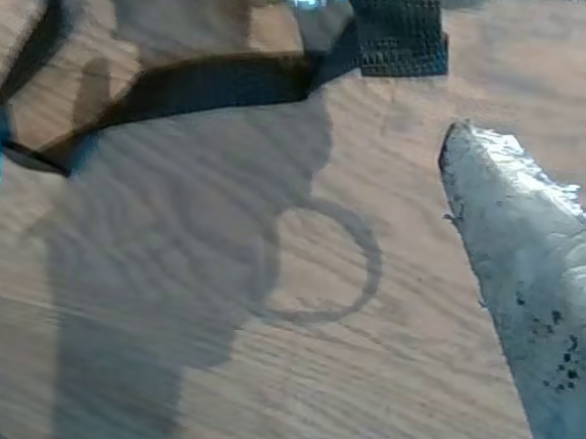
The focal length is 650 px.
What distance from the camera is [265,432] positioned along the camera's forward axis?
0.435 metres

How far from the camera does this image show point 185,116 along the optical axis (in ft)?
1.097

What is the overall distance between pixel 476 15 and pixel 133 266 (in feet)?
0.733

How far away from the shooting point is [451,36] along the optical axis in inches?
12.35

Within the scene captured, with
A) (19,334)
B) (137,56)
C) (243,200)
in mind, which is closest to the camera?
(137,56)

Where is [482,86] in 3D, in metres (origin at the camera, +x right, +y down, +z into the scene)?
(0.087, -0.063, 0.325)

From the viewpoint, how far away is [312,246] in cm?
37.0

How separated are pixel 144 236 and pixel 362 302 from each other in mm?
128

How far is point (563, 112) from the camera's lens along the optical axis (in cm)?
33.1

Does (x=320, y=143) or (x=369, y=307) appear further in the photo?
(x=369, y=307)

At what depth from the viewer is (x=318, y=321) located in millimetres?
392

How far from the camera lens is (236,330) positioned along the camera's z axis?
0.398 m

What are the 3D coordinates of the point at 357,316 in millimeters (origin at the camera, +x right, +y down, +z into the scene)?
(34, 55, 390)

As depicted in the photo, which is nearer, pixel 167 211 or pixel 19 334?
pixel 167 211

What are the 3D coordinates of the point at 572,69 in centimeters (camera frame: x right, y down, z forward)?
(12.4, -6.9, 32.2)

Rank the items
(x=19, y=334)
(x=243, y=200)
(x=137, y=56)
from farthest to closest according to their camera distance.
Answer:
(x=19, y=334) > (x=243, y=200) > (x=137, y=56)

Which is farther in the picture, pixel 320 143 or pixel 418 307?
pixel 418 307

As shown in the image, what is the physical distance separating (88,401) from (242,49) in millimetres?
260

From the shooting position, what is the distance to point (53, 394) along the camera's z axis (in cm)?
42.8

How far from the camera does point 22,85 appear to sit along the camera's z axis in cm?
32.5

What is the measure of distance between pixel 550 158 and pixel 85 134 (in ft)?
0.761

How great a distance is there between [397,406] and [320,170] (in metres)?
0.163

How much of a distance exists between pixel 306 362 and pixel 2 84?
0.240 m
